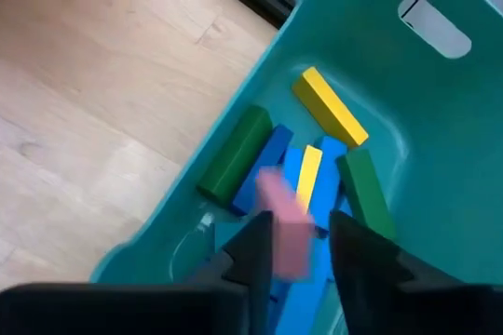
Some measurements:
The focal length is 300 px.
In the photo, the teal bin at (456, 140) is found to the right of the gripper.
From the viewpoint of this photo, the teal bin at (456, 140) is 249mm away.
